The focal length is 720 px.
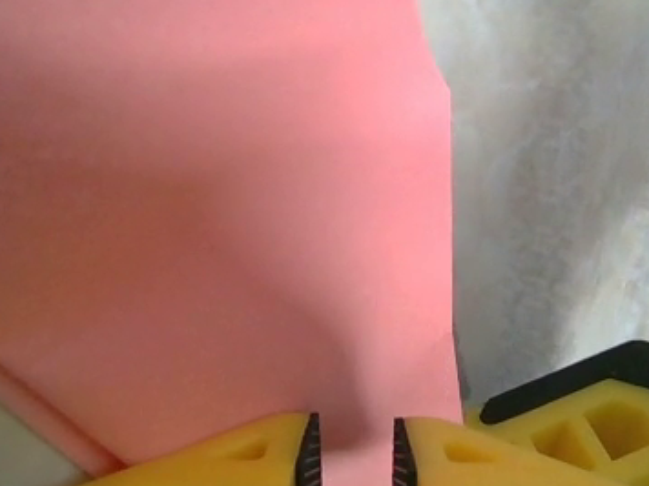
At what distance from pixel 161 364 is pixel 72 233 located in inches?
0.73

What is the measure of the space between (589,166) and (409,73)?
0.11 metres

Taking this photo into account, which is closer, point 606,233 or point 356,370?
point 356,370

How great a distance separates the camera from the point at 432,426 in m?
0.09

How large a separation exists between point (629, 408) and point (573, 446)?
1.3cm

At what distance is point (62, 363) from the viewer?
69 mm

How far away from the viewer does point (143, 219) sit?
0.232 feet

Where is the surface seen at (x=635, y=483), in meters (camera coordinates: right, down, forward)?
(0.051, 0.039, 0.118)

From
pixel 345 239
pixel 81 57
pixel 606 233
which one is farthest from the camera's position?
pixel 606 233

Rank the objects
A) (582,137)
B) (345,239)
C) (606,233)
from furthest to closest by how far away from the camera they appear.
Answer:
(606,233)
(582,137)
(345,239)

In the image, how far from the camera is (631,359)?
138 mm

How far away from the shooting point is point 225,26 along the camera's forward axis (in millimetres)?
73

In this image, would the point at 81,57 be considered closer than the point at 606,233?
Yes

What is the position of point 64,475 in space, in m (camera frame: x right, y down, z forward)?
(-0.026, 0.023, 0.075)

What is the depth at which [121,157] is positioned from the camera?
2.65 inches

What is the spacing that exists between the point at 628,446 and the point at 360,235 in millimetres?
71

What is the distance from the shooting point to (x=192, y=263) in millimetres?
77

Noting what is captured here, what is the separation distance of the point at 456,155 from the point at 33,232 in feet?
0.27

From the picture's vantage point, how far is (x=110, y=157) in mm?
66

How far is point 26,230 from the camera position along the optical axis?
0.206 feet

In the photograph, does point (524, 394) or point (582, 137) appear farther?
point (582, 137)

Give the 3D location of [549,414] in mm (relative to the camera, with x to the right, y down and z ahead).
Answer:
(41, 31, 132)

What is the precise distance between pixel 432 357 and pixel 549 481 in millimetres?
46
